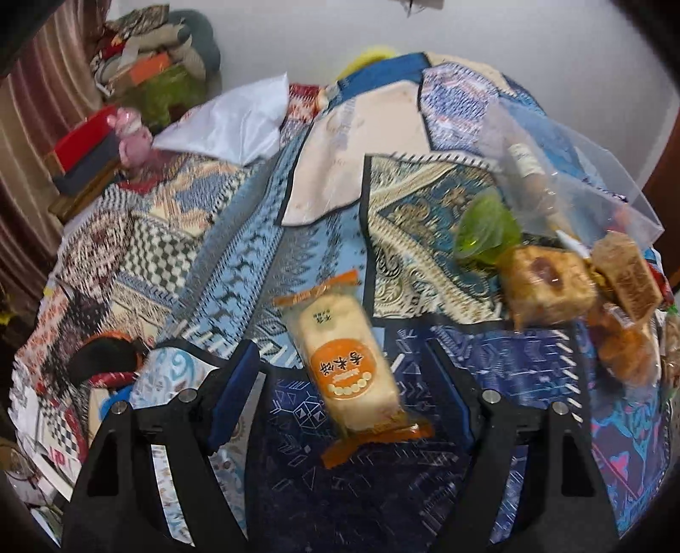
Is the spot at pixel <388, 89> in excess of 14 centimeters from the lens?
Yes.
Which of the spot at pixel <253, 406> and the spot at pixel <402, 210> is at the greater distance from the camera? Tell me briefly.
The spot at pixel <402, 210> is deeper.
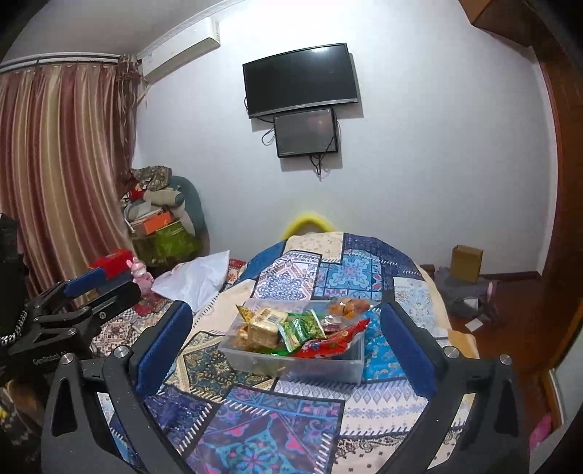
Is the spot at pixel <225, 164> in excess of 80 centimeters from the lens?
Yes.
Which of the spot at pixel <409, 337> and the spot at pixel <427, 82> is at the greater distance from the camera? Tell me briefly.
The spot at pixel <427, 82> is deeper.
